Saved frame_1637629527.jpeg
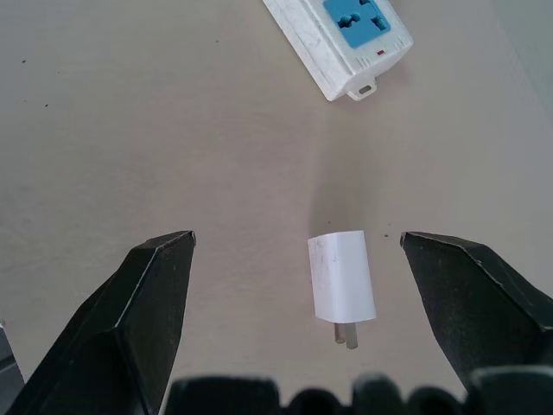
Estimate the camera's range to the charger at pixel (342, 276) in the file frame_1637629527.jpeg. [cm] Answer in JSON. {"answer_cm": 18.9}
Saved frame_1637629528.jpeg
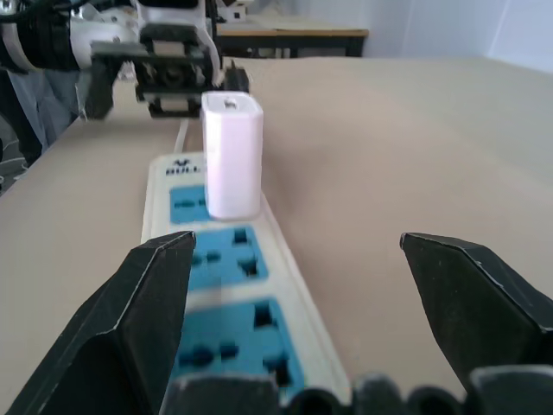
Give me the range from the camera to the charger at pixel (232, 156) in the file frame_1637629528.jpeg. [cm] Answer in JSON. {"answer_cm": 14.9}
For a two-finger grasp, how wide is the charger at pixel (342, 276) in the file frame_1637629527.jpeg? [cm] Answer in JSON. {"answer_cm": 3.4}
